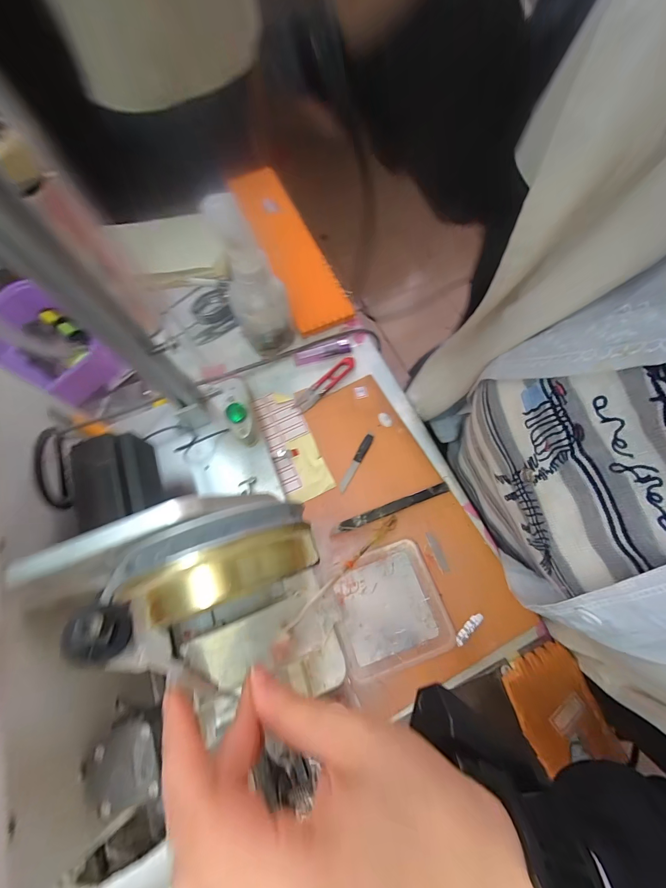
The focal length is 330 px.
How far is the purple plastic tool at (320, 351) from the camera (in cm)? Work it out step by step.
Edge pixels: (294, 358), (352, 343)
Real size across the view ≈ 7.9 cm
Apparent size = √((352 - 294)² + (358 - 343)²) = 60 px
Distance from the camera = focal length · real size / apparent size = 330 · 7.9 / 60 = 43.5 cm
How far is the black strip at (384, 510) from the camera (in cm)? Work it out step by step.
Edge pixels: (333, 532), (447, 486)
Real size across the view ≈ 13.4 cm
Apparent size = √((447 - 333)² + (532 - 486)²) = 123 px
Distance from the camera = focal length · real size / apparent size = 330 · 13.4 / 123 = 36.0 cm
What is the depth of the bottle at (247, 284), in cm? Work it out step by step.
Edge pixels: (223, 192), (276, 353)
Real size across the view ≈ 19.1 cm
Apparent size = √((276 - 223)² + (353 - 192)²) = 169 px
Distance from the camera = focal length · real size / apparent size = 330 · 19.1 / 169 = 37.3 cm
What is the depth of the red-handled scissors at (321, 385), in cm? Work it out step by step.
Edge pixels: (296, 407), (354, 361)
Real size across the view ≈ 9.5 cm
Apparent size = √((354 - 296)² + (407 - 361)²) = 74 px
Distance from the camera = focal length · real size / apparent size = 330 · 9.5 / 74 = 42.4 cm
